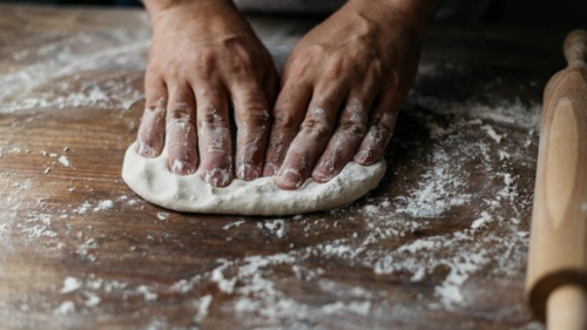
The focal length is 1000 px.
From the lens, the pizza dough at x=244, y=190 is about ninety-five centimetres away.
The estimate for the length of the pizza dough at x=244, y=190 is twenty-three centimetres.
